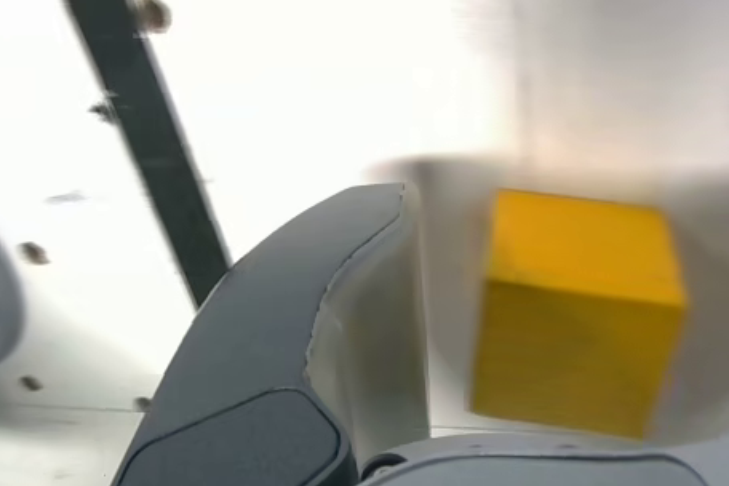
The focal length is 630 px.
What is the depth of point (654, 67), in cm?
13.6
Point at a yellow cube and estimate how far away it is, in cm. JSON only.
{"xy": [581, 310], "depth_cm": 12.6}
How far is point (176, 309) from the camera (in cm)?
20.8
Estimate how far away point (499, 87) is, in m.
0.146
